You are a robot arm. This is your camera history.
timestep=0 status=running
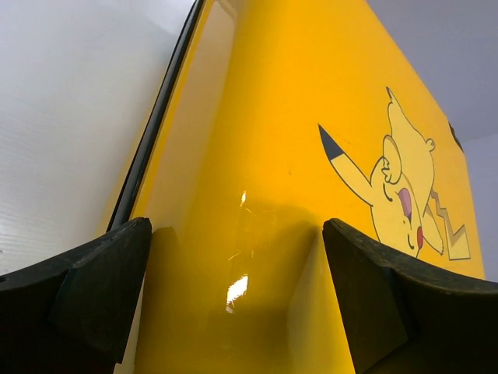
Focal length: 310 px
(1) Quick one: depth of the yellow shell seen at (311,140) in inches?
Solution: 6.6
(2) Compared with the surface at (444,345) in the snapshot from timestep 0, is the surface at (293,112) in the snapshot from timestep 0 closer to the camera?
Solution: No.
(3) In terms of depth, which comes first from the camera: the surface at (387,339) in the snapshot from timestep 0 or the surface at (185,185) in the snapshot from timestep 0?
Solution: surface at (387,339) in the snapshot from timestep 0
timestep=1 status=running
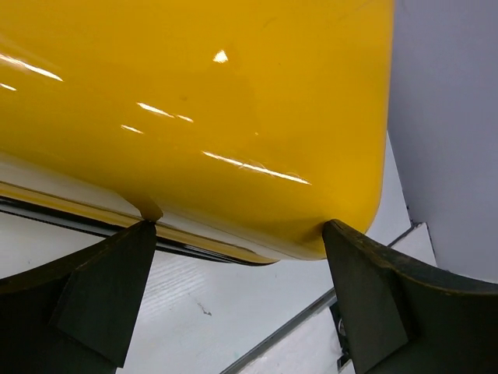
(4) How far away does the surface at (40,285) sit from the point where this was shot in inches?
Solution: 2.9
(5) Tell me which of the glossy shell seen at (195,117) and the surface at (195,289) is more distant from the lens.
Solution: surface at (195,289)
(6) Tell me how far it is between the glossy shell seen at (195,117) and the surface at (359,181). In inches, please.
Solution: 4.1
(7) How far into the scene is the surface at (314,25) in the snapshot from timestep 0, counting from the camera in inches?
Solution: 7.6
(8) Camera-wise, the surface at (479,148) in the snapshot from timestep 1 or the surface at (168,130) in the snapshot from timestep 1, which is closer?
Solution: surface at (168,130) in the snapshot from timestep 1
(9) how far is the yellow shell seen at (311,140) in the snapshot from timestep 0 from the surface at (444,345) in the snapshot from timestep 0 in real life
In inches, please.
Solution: 4.8
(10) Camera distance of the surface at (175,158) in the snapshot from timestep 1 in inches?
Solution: 4.6
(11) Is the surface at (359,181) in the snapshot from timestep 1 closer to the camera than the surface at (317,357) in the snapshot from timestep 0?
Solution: No.
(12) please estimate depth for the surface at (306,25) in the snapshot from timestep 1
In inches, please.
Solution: 6.8
